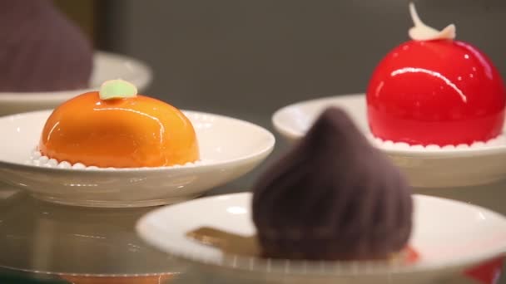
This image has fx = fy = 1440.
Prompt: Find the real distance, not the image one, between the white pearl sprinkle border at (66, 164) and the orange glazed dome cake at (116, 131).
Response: 30 millimetres

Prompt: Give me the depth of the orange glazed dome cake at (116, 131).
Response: 702 millimetres

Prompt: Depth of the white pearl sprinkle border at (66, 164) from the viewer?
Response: 706 millimetres

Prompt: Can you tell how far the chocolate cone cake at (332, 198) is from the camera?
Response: 563 millimetres

